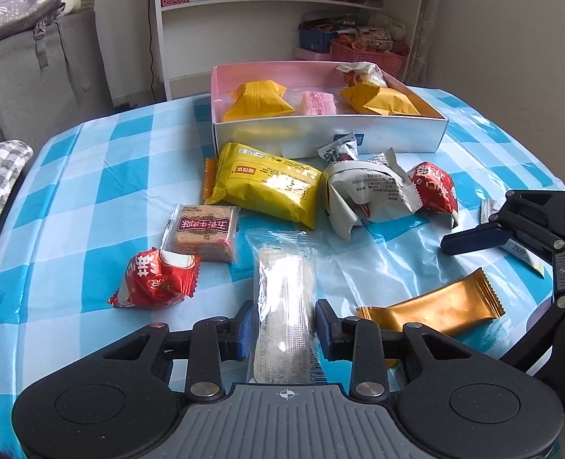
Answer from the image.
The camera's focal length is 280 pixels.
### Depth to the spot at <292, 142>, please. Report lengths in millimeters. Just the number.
249

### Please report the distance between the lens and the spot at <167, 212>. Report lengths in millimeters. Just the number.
212

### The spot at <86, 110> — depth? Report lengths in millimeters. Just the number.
594

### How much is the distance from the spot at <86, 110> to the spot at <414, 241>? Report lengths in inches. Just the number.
32.8

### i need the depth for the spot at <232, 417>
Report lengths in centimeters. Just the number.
4.9

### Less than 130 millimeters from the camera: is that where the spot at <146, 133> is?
No

